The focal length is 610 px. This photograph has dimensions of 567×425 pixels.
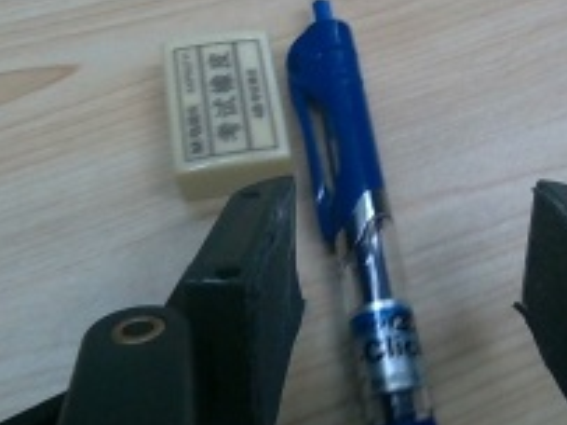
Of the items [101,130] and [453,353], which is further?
[101,130]

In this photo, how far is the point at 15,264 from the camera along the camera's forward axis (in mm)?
122

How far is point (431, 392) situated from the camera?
0.109 meters

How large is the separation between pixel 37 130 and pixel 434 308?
91 millimetres

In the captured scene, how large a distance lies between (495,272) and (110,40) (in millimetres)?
101

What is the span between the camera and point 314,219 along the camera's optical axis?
4.88 inches

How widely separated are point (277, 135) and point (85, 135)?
0.143 feet

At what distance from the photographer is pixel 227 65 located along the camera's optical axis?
4.93 inches

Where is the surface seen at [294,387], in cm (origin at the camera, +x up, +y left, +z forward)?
(-3.1, -0.2, 11.0)

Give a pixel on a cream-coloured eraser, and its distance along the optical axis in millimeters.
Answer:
[224,107], 121 millimeters

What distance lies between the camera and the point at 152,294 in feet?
0.388

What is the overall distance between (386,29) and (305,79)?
0.031 m

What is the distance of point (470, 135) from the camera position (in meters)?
0.133

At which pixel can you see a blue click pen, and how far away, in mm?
[367, 281], 109 mm

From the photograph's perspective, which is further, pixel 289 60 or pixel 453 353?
pixel 289 60

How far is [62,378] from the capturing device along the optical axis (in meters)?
0.112

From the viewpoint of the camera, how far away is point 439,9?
0.489ft

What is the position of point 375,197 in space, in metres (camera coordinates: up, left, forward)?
(0.003, -0.018, 0.115)

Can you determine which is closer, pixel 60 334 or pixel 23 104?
pixel 60 334
